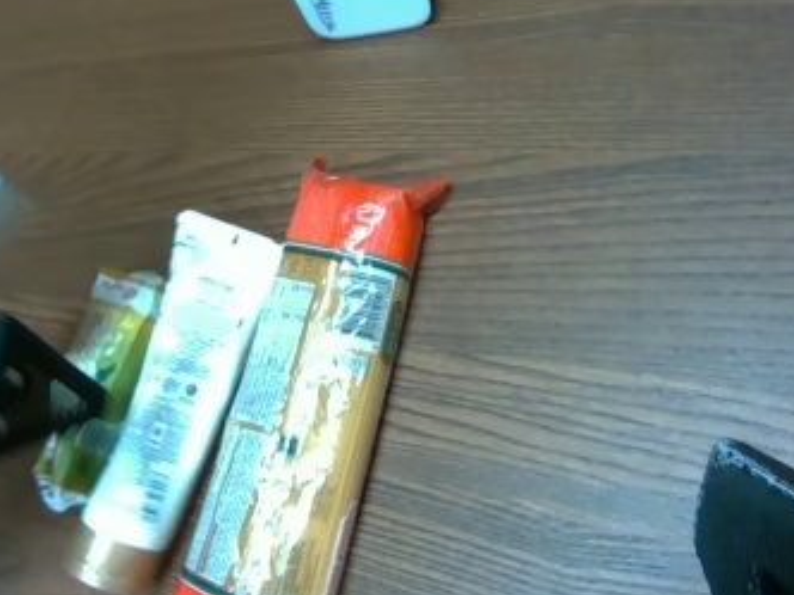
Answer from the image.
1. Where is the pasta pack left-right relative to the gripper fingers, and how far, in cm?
0.9 centimetres left
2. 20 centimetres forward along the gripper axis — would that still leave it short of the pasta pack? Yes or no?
yes
